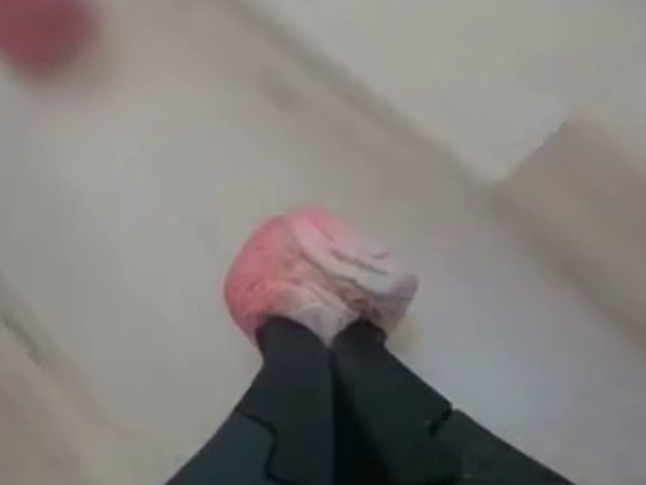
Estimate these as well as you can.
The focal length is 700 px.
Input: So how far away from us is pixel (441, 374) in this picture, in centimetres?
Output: approximately 13.4 cm
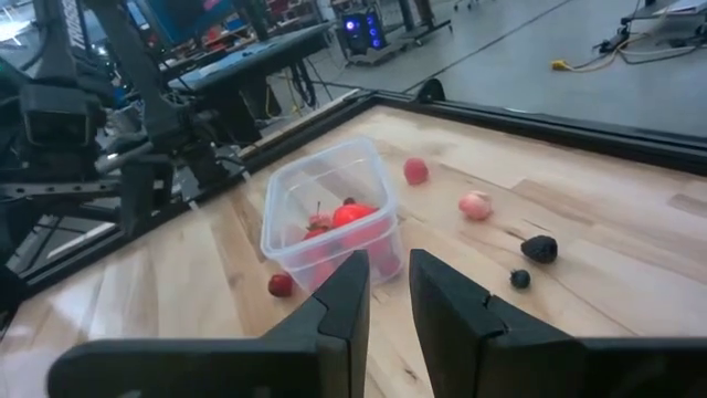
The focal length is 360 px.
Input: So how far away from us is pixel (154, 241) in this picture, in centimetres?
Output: approximately 59.6 cm
